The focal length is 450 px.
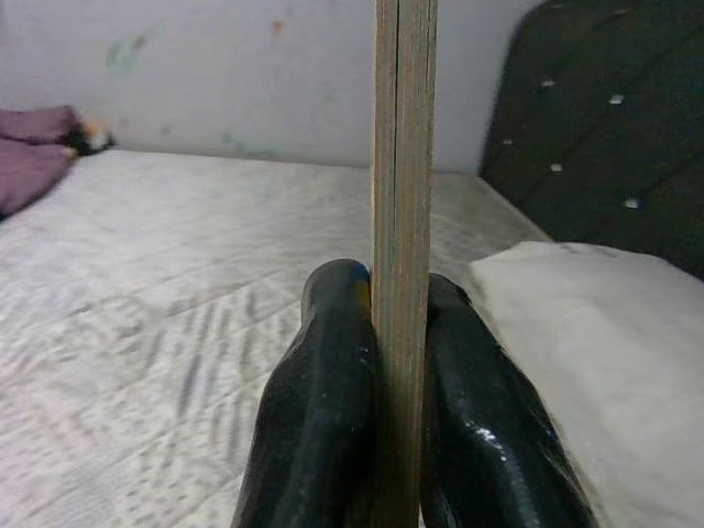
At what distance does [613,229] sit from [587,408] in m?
0.539

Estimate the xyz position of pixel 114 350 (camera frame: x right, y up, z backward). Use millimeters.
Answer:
(-329, -119, -613)

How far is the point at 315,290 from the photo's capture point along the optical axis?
0.280ft

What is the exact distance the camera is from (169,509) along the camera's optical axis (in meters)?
0.433

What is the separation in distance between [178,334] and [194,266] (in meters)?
0.198

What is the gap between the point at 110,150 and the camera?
1.339 m

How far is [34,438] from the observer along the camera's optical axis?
19.11 inches

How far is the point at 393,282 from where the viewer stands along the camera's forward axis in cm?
7.2

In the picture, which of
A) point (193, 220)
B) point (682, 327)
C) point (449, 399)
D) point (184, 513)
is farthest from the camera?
point (193, 220)

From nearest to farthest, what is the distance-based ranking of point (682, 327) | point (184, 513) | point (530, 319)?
point (184, 513) < point (682, 327) < point (530, 319)

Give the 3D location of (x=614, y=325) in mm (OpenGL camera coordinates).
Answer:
(330, -77, -563)

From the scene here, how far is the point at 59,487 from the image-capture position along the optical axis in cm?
44.1

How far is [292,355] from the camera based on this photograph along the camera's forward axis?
0.225 feet

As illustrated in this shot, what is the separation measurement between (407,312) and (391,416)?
17 millimetres

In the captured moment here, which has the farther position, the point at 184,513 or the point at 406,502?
the point at 184,513

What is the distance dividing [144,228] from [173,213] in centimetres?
8.8

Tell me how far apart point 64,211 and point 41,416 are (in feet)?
1.965

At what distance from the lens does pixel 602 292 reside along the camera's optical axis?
62.3cm

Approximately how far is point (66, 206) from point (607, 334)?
106.6 centimetres

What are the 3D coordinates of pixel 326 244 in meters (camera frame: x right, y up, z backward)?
(-0.061, 0.041, -0.964)

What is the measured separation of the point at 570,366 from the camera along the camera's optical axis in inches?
22.31

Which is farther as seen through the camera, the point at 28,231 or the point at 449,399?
the point at 28,231

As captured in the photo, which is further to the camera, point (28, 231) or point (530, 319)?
point (28, 231)
